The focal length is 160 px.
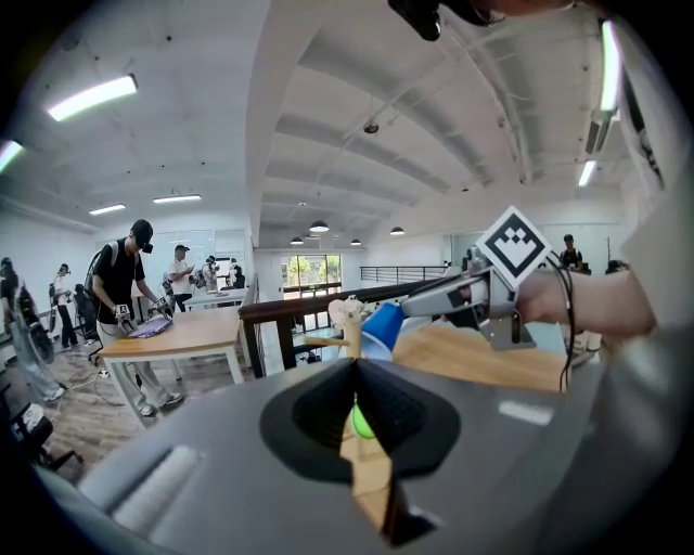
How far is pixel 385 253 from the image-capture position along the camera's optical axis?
7011 millimetres

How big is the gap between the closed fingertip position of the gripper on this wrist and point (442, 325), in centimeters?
108.1

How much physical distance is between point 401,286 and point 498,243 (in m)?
0.97

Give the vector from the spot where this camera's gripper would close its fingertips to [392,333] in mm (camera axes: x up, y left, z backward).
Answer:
(-19, -43, -94)

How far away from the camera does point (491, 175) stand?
348.1cm

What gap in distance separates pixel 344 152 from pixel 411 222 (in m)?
4.04

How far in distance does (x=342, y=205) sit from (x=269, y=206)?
2600mm

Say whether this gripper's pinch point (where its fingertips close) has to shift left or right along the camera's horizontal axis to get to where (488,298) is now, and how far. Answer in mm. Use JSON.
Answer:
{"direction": "right", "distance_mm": 163}

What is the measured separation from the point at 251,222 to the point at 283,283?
395.5 centimetres

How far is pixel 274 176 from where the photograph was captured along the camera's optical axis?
3467 millimetres

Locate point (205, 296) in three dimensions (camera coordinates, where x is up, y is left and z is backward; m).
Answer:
(-0.306, 2.415, -2.145)

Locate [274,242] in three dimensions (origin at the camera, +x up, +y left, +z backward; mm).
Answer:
(1497, 3265, -6405)

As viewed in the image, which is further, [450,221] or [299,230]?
[299,230]

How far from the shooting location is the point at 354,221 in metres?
6.81

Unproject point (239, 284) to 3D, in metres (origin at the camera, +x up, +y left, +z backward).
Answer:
(-0.178, 3.006, -3.825)

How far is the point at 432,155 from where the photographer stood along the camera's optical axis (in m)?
3.23

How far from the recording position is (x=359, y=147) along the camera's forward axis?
3013 millimetres

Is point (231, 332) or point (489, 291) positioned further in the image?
point (231, 332)

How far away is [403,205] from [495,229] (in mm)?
6623

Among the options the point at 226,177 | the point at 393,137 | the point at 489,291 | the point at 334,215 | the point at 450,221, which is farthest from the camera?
the point at 334,215

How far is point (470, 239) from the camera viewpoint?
5.86 meters

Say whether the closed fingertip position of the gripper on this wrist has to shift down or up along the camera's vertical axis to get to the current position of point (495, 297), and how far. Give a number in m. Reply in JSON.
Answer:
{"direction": "up", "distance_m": 0.031}

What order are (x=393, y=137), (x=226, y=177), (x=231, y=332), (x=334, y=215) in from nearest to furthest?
(x=231, y=332)
(x=393, y=137)
(x=226, y=177)
(x=334, y=215)

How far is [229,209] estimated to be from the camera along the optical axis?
12.838ft

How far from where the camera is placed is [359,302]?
56.4 cm

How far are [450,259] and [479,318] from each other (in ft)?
24.57

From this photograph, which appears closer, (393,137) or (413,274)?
(393,137)
